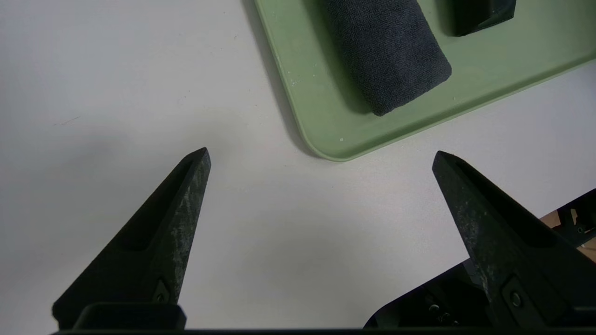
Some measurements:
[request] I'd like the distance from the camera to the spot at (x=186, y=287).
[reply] In camera coordinates, the spot at (x=186, y=287) has a depth of 22.6 cm.
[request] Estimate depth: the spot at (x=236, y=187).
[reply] By my estimate, the spot at (x=236, y=187) is 23.3 cm from the camera.
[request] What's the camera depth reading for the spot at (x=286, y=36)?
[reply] The spot at (x=286, y=36) has a depth from the camera of 23.7 cm.
